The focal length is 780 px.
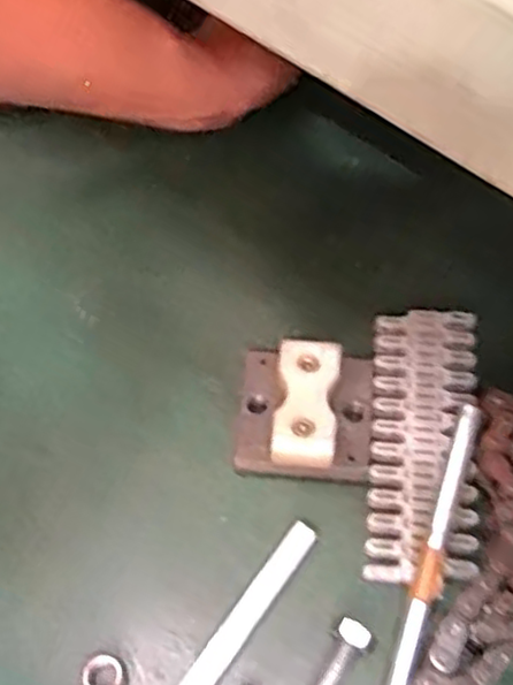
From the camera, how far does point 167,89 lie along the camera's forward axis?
0.446 meters

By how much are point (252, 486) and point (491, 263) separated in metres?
0.199

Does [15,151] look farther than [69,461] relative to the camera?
Yes

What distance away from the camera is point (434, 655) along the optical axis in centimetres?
31.4

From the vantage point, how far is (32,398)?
16.47 inches

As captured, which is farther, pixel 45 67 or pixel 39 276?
pixel 39 276

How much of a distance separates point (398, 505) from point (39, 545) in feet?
0.578

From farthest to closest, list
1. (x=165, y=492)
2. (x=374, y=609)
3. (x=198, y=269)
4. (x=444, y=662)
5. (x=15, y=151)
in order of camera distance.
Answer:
(x=15, y=151) > (x=198, y=269) > (x=165, y=492) > (x=374, y=609) > (x=444, y=662)

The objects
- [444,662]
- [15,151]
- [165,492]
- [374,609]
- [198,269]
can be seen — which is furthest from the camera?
[15,151]

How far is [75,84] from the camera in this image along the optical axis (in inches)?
16.59

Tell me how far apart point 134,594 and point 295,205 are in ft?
0.825

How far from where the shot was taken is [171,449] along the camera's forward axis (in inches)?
15.81

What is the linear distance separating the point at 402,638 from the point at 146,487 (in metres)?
0.145

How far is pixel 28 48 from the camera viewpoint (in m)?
0.399

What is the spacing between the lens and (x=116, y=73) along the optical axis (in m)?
0.427

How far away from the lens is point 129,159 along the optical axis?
0.506 meters

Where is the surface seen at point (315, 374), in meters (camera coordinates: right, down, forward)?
(0.029, 0.016, 0.387)

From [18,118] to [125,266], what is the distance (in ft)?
0.469

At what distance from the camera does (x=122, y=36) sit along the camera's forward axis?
1.386 feet

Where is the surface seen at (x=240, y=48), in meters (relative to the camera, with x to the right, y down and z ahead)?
(-0.009, -0.169, 0.468)

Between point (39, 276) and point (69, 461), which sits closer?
point (69, 461)

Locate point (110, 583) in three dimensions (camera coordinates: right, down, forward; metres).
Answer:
(-0.070, 0.116, 0.368)

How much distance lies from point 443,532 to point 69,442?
19.4 centimetres
